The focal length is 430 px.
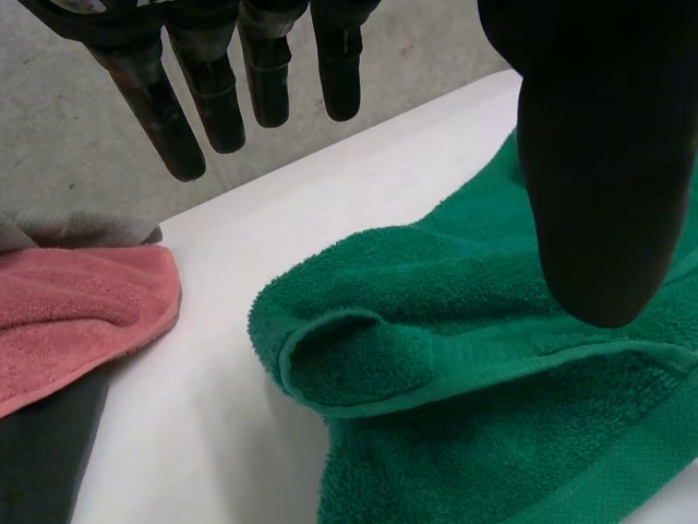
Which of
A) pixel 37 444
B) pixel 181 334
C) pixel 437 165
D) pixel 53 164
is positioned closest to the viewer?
pixel 37 444

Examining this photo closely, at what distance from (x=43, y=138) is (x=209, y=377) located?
50.6 centimetres

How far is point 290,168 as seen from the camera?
0.72 m

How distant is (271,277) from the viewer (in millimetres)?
386

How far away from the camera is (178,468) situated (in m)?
0.23

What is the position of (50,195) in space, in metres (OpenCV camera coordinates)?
(-0.429, -0.100, 0.608)

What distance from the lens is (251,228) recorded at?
1.685 ft

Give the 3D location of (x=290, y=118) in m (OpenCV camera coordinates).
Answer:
(-0.104, -0.257, 0.745)

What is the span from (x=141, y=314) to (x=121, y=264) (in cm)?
8.1

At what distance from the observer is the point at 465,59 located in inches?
35.01

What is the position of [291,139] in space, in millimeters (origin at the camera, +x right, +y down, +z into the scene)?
(-103, -224, 758)

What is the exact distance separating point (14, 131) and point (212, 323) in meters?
0.46

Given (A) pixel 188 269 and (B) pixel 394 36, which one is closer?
(A) pixel 188 269

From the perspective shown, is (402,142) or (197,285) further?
(402,142)

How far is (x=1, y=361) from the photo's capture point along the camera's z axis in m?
0.28

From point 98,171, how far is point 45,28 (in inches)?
7.37

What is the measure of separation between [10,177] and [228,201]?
289mm

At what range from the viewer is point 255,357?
0.29 metres

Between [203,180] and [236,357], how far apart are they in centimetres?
48.2

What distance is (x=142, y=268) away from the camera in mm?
433

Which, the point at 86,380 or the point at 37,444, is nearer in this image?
the point at 37,444

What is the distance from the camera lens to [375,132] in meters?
0.77

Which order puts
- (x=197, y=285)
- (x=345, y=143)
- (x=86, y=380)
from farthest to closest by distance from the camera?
(x=345, y=143), (x=197, y=285), (x=86, y=380)
